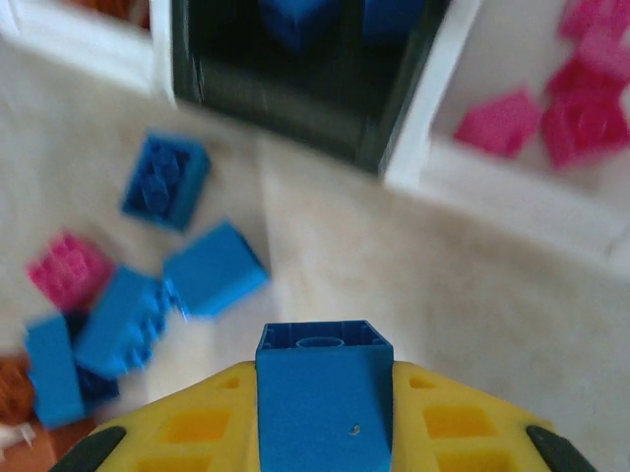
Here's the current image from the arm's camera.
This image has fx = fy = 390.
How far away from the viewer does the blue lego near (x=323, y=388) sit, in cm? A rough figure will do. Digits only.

8

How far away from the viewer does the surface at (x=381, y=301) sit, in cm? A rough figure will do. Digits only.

20

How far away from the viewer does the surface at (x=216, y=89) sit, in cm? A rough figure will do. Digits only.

20

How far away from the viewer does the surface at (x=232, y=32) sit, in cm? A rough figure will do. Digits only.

22

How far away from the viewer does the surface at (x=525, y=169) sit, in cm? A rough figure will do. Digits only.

21

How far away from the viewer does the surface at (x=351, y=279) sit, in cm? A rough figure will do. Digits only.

21

